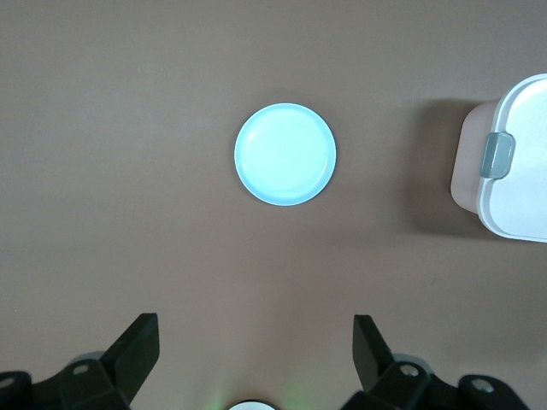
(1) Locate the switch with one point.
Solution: I can't tell, because I don't see any switch.
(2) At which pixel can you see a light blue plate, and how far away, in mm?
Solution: column 285, row 154, 613mm
